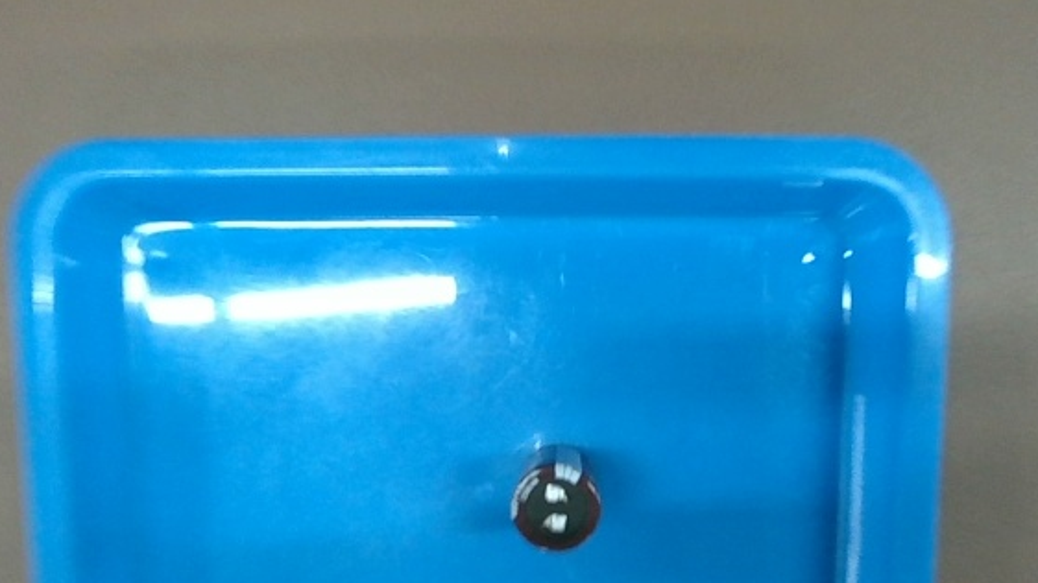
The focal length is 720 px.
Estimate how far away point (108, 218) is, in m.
0.269
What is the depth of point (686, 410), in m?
0.285
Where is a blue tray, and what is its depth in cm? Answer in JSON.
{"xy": [309, 351], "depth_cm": 28.5}
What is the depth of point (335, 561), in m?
0.292
